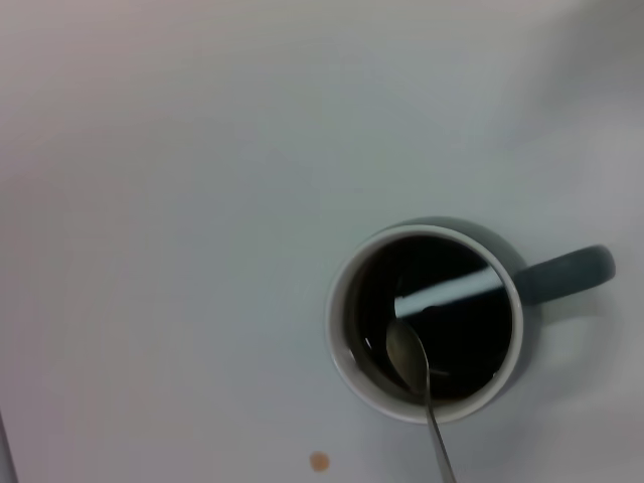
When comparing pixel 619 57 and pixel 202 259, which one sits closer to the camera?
pixel 619 57

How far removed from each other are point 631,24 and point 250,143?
0.680 feet

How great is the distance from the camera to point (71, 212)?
0.406 meters

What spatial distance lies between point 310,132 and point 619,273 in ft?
0.577

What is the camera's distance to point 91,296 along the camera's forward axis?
15.67 inches

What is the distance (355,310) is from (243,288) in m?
0.097

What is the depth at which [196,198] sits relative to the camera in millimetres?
375

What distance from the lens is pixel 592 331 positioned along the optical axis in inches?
11.76

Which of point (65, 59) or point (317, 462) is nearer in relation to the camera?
point (317, 462)

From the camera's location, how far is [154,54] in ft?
1.274

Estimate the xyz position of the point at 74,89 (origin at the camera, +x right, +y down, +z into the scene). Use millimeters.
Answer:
(-159, -103, 409)

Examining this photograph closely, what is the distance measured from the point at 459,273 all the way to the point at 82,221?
24.6cm

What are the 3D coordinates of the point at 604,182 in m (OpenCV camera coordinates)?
(0.139, -0.030, 0.299)

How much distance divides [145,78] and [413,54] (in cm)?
17.0

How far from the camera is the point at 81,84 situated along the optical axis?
0.407m

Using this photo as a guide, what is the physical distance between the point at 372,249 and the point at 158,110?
0.641 ft

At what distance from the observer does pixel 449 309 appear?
0.305 m

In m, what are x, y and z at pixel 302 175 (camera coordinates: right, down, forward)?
(-0.007, -0.040, 0.352)

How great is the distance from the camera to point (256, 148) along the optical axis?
36.2cm

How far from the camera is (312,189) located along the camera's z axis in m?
0.350
